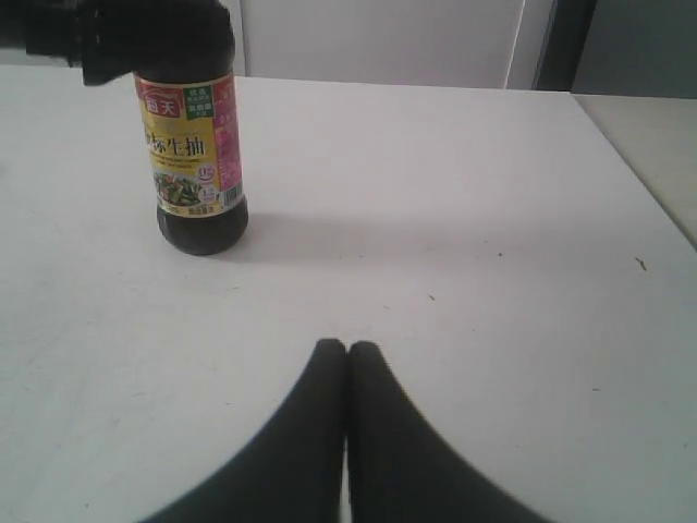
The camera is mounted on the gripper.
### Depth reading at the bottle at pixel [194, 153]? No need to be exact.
34 cm

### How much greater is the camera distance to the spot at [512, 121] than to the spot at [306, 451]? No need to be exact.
53 cm

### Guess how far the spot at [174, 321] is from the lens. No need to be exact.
35 cm

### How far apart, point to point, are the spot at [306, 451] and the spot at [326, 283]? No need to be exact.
31 cm

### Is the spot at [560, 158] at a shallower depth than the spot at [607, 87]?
yes

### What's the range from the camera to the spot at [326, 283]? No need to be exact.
38 cm

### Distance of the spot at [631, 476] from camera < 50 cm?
yes

